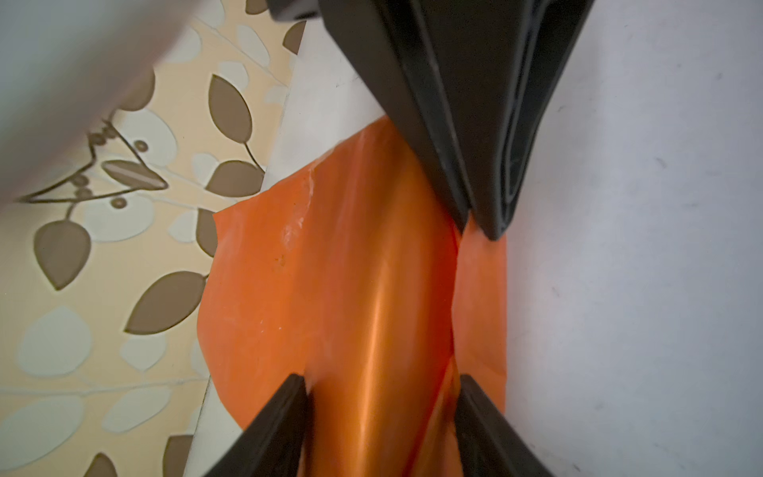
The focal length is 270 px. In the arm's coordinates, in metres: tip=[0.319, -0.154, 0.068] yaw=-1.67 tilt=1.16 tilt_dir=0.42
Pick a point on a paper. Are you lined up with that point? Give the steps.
Paper: pixel (330, 268)
Going straight down, the gripper lands at: (378, 392)
Error right in the picture ≈ -0.010 m
Error up in the picture ≈ 0.041 m
Picture right, in the arm's axes = (cos(yaw), sin(yaw)) = (cos(-1.67), sin(-1.67)) = (-0.099, -0.995)
Picture up, in the arm's axes = (-sin(yaw), cos(yaw)) = (0.995, -0.099)
Move = error right × picture right + error up × picture up = -0.010 × (-0.099, -0.995) + 0.041 × (0.995, -0.099) = (0.042, 0.006) m
New position = tip + move = (0.319, -0.154) + (0.042, 0.006) = (0.361, -0.148) m
Length of the move = √(0.042² + 0.006²) = 0.042 m
Lined up (within 0.02 m)? 0.042 ≥ 0.02, so no
